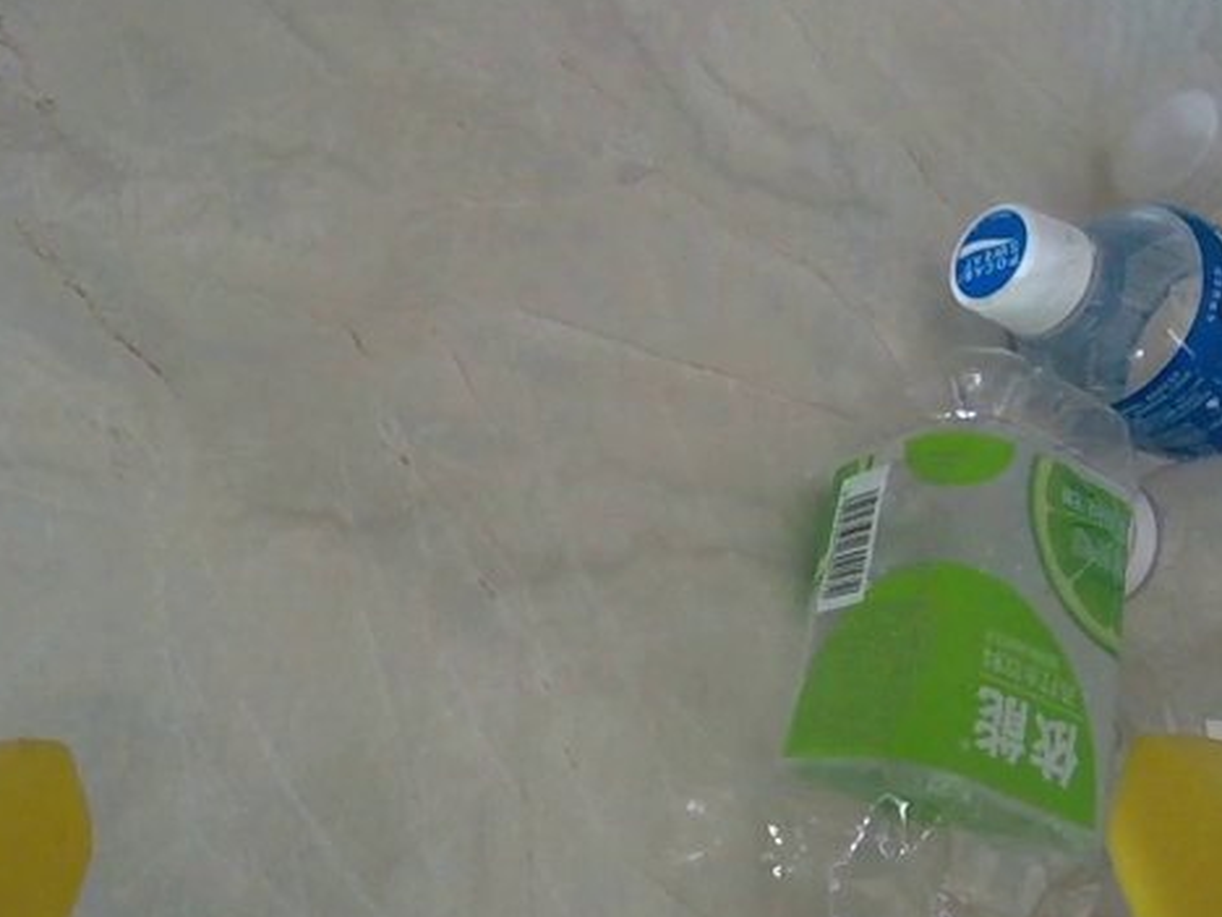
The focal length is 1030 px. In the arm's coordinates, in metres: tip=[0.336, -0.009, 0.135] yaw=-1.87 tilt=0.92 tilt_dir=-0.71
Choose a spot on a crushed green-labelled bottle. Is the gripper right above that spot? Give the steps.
Crushed green-labelled bottle: at (956, 691)
Where the gripper would land: (301, 796)
Offset right in the image ≈ 0.110 m
Offset up in the image ≈ 0.018 m
Image right, in the arm's axes = (cos(yaw), sin(yaw)) = (cos(-1.87), sin(-1.87)) = (-0.295, -0.956)
Image up, in the arm's axes = (-sin(yaw), cos(yaw)) = (0.956, -0.295)
Move = offset right * image right + offset up * image up = 0.110 * (-0.295, -0.956) + 0.018 * (0.956, -0.295) = (-0.015, -0.110) m
Goal = tip + move = (0.336, -0.009) + (-0.015, -0.110) = (0.321, -0.119) m
Distance to move = sqrt((-0.015)^2 + (-0.110)^2) = 0.111 m
Lined up (within 0.02 m)? 0.111 >= 0.02, so no
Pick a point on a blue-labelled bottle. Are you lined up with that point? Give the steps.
Blue-labelled bottle: at (1165, 312)
Where the gripper would land: (301, 796)
Offset right in the image ≈ 0.193 m
Offset up in the image ≈ 0.114 m
Image right, in the arm's axes = (cos(yaw), sin(yaw)) = (cos(-1.87), sin(-1.87)) = (-0.295, -0.956)
Image up, in the arm's axes = (-sin(yaw), cos(yaw)) = (0.956, -0.295)
Move = offset right * image right + offset up * image up = 0.193 * (-0.295, -0.956) + 0.114 * (0.956, -0.295) = (0.052, -0.218) m
Goal = tip + move = (0.336, -0.009) + (0.052, -0.218) = (0.388, -0.227) m
Distance to move = sqrt(0.052^2 + (-0.218)^2) = 0.224 m
Lined up (within 0.02 m)? 0.224 >= 0.02, so no
